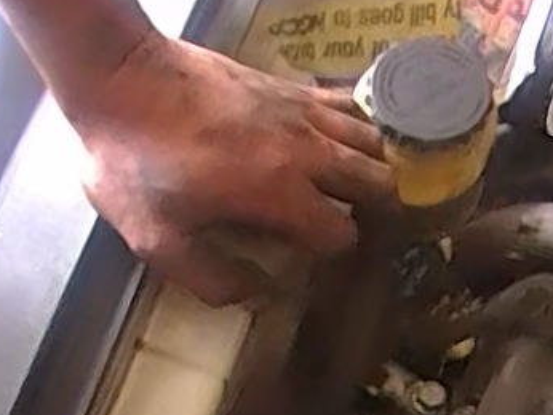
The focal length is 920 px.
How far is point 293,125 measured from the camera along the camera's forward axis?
0.44 meters

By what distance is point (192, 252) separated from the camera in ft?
1.39

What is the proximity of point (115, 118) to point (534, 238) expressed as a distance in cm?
36.1

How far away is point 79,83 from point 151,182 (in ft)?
0.18

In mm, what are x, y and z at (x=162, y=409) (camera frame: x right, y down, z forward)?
(-54, 96, 436)

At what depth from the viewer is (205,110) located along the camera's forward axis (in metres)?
0.42

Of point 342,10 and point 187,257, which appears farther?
point 342,10

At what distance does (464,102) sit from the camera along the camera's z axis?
19.08 inches

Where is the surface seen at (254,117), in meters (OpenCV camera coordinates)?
(-0.010, -0.042, 0.429)

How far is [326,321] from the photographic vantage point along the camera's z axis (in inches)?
24.09

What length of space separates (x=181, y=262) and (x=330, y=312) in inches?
8.12

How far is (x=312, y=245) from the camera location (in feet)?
1.43

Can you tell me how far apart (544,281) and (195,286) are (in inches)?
8.20

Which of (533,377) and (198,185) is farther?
(533,377)

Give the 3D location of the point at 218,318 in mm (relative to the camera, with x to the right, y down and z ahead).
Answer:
(-29, 55, 453)

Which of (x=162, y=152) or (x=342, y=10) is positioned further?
(x=342, y=10)

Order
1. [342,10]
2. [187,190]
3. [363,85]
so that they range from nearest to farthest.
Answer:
1. [187,190]
2. [363,85]
3. [342,10]

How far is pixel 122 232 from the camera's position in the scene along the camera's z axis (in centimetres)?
42.9

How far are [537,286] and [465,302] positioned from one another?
0.08 meters

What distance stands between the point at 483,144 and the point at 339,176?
110mm

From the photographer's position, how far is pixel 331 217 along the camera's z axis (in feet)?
1.43

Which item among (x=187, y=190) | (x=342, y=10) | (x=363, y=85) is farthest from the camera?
(x=342, y=10)

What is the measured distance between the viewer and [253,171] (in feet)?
1.36
